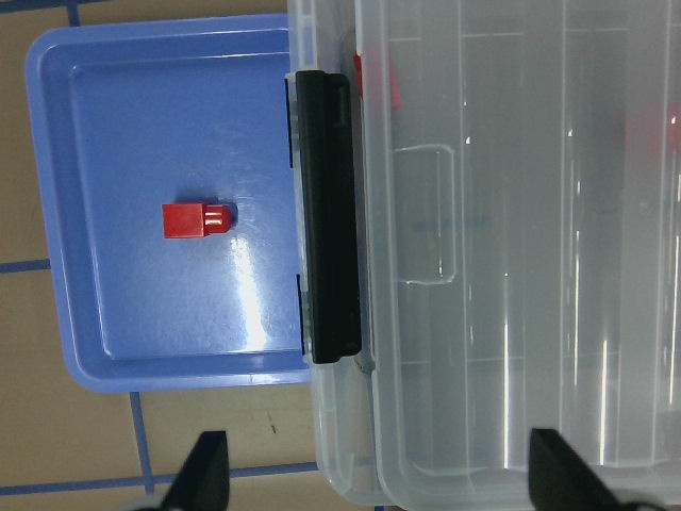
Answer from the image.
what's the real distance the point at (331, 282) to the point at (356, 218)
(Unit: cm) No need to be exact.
4
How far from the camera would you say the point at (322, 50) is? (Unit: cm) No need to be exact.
30
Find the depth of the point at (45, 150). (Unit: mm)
440
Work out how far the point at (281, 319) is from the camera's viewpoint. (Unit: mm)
486
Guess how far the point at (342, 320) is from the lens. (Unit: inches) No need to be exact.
12
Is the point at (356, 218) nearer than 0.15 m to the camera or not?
no
